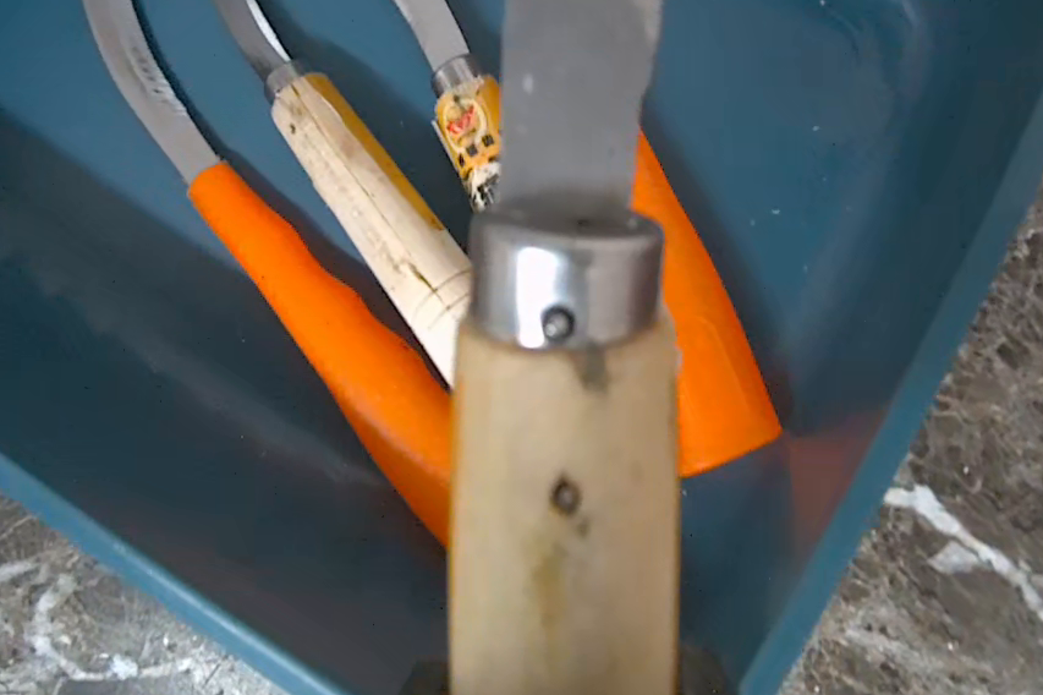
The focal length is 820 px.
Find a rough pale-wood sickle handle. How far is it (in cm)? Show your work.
Location: (563, 603)
Edges: (451, 641), (675, 646)
Size in the image = √((675 − 451)² + (646 − 641)²) = 224 px
Real size ≈ 1.9 cm
Depth = focal length × real size / size in the image = 820 × 1.9 / 224 = 7.0 cm
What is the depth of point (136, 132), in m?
0.271
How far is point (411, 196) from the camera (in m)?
0.234
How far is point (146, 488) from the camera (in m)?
0.208
